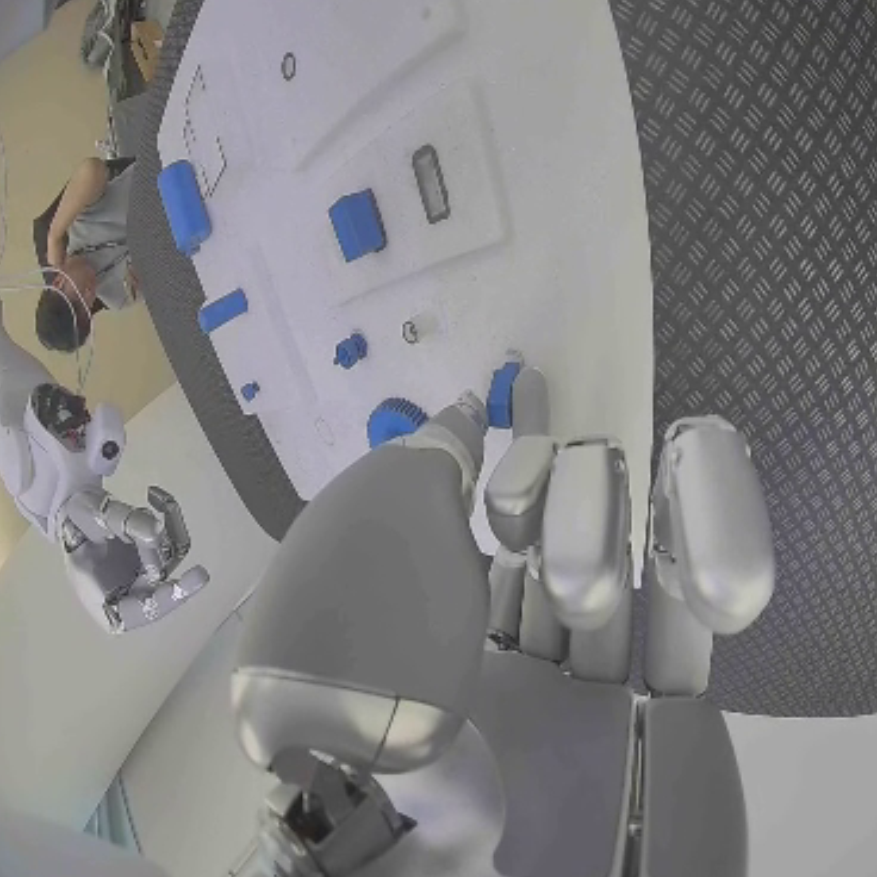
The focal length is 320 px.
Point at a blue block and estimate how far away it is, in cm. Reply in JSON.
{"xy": [356, 220], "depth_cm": 11.7}
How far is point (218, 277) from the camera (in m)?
0.229
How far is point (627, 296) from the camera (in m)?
0.104
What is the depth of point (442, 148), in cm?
10.1
